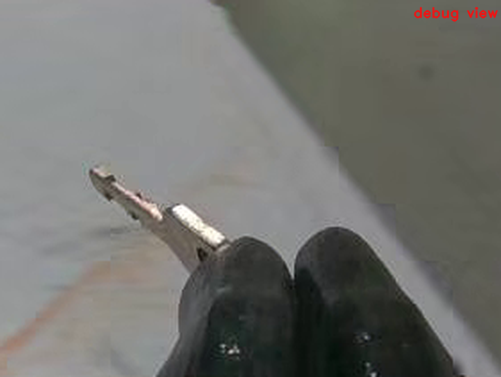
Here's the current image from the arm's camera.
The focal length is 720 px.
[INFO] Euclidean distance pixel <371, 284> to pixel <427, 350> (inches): 0.5
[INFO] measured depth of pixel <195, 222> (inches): 5.0
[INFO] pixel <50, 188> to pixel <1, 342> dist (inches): 3.3
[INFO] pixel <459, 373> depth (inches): 2.7
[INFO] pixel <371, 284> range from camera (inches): 3.1
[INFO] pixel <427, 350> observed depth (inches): 2.7
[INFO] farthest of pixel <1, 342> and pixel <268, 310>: pixel <1, 342>
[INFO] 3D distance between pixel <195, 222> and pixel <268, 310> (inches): 2.1
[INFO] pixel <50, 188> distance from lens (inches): 10.7
